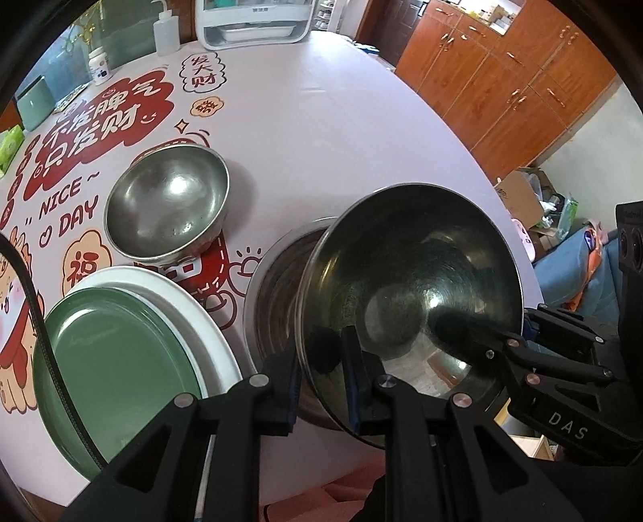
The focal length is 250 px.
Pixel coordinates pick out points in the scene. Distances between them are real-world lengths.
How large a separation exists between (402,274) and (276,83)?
0.37 m

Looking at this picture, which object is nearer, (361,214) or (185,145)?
(361,214)

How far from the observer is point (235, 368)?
6.41 inches

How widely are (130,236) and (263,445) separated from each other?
0.650 feet

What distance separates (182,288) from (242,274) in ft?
0.18

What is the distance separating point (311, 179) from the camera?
0.25 meters

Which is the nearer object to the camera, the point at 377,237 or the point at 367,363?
the point at 367,363

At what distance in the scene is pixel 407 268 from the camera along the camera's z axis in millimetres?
141

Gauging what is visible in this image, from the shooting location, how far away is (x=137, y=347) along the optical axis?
0.14m

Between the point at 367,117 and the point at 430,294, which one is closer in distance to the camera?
the point at 430,294

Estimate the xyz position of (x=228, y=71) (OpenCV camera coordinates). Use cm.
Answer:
(-16.3, -35.8, 30.9)

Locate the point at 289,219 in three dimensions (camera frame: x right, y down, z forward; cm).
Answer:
(-2.9, -5.1, 23.2)

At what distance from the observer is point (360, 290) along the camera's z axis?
137 millimetres

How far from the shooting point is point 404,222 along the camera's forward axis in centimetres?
12.6

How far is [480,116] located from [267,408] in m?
1.90

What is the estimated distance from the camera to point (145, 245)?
0.506ft

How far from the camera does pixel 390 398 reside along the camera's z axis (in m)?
0.07

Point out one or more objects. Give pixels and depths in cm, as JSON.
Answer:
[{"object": "round green plate", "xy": [120, 345], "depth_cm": 14.2}, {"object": "larger white plate", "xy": [193, 304], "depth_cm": 17.0}]
